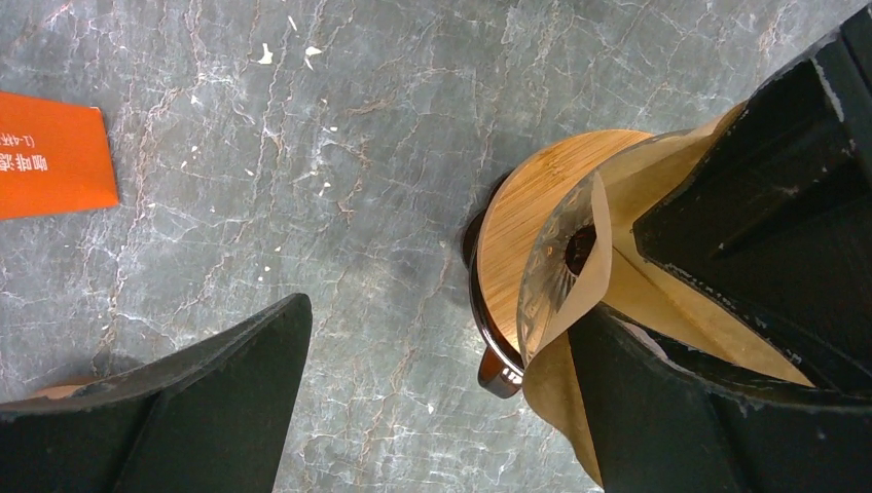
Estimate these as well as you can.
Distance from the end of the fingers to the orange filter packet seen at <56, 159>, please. 189 millimeters
